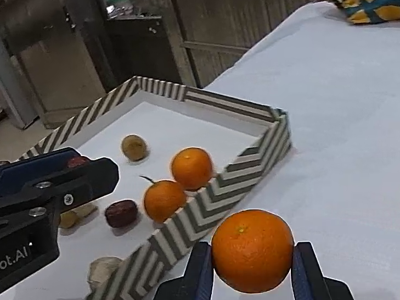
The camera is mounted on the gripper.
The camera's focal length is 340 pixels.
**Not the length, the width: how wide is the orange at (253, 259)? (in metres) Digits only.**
0.029

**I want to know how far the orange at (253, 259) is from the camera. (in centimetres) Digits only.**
11.2

